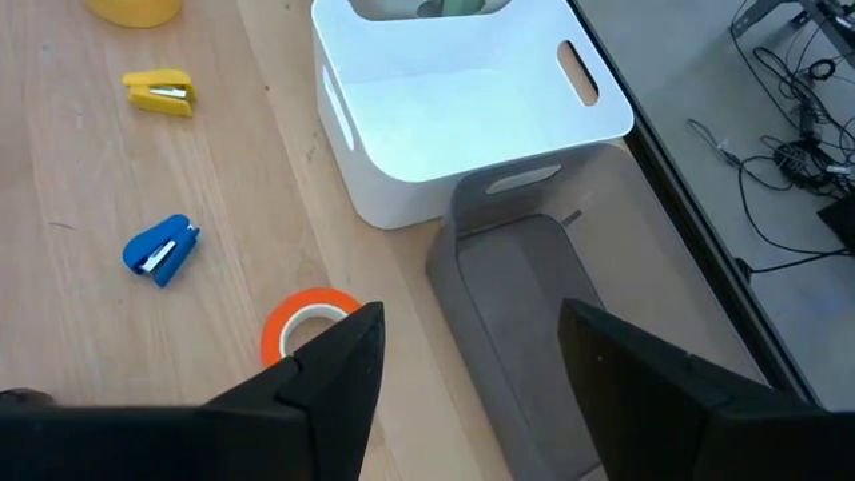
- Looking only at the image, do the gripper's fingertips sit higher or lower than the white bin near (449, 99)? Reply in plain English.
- The gripper's fingertips are lower in the image.
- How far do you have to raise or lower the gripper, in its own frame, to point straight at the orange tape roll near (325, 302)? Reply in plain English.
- The gripper should go 2.4 inches down.
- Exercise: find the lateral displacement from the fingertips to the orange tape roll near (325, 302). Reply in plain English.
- My estimate is 2.7 inches left.
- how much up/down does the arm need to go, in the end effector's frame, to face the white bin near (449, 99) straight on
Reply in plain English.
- Move 1.6 inches up.
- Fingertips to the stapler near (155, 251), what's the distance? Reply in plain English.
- About 8.2 inches.
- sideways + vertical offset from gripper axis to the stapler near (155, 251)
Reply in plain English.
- Shift 6.4 inches left and 1.3 inches down.
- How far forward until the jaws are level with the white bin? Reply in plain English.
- Looks like 11.1 inches.
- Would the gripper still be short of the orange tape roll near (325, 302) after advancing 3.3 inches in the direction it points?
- Yep
